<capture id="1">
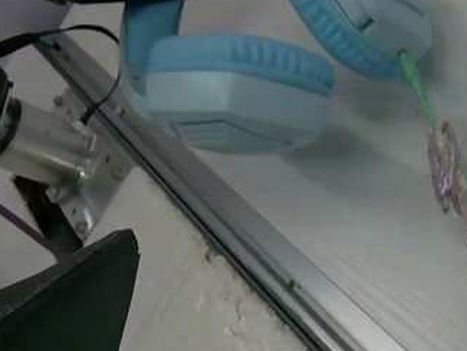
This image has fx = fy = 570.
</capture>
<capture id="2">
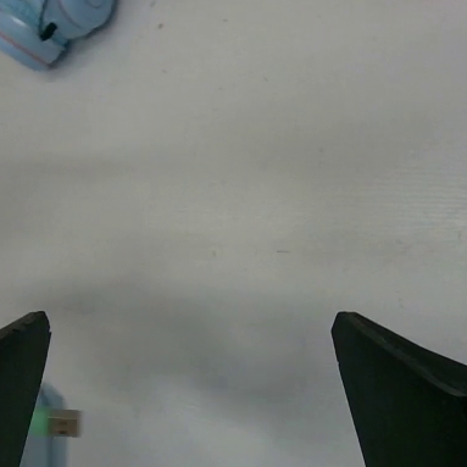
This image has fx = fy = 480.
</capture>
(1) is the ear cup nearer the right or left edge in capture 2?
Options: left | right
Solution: left
